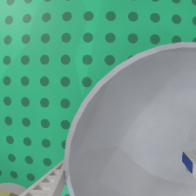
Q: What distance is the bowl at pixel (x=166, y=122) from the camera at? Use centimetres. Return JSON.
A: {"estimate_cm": 15.7}
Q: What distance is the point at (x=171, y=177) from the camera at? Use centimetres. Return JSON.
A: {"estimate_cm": 16.2}
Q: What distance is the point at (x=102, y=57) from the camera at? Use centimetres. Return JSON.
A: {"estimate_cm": 15.9}
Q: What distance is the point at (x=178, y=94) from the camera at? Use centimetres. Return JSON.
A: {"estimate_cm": 15.2}
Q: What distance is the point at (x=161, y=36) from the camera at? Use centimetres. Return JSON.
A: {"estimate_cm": 15.3}
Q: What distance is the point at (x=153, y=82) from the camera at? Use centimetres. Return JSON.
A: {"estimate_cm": 14.3}
